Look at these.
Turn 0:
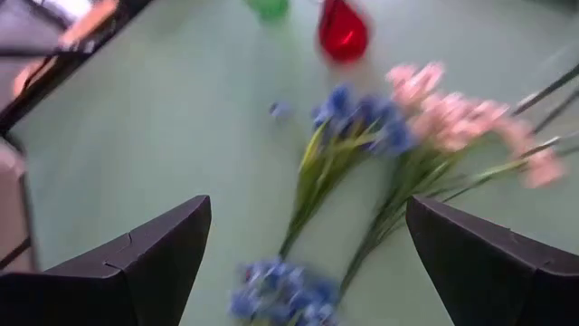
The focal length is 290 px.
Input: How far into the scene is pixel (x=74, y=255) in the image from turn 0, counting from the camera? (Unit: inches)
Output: 16.6
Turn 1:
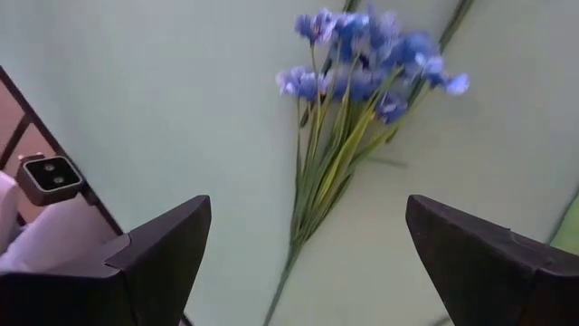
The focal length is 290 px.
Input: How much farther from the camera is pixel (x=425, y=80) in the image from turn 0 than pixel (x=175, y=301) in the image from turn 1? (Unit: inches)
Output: 9.2
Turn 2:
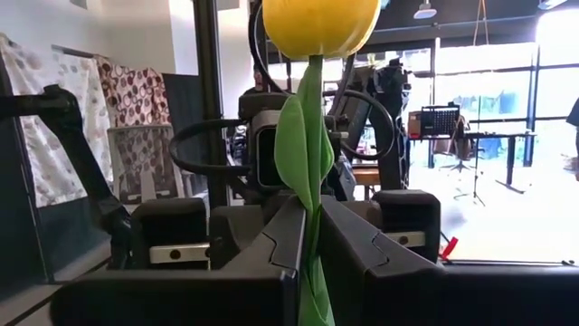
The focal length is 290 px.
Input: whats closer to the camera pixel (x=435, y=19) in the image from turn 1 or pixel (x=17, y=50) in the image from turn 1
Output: pixel (x=435, y=19) in the image from turn 1
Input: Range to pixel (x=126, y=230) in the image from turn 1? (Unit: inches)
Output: 13.7
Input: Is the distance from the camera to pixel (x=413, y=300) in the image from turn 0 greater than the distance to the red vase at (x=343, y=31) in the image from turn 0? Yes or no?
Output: no
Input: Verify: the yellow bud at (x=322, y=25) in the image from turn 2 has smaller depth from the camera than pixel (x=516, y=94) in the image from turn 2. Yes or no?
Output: yes
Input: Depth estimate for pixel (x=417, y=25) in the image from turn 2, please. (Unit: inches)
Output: 160.8
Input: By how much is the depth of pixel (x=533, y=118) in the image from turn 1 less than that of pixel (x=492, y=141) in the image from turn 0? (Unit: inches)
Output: 3.6
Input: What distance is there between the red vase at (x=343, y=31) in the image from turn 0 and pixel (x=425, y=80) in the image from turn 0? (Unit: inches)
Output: 4.2
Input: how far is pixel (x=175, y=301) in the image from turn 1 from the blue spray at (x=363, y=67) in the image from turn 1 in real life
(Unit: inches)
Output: 6.9
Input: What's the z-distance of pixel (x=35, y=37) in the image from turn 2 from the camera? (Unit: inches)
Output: 99.2
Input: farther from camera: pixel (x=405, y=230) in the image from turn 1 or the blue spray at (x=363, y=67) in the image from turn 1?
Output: pixel (x=405, y=230) in the image from turn 1
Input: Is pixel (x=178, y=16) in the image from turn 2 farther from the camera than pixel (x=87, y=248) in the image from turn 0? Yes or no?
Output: yes
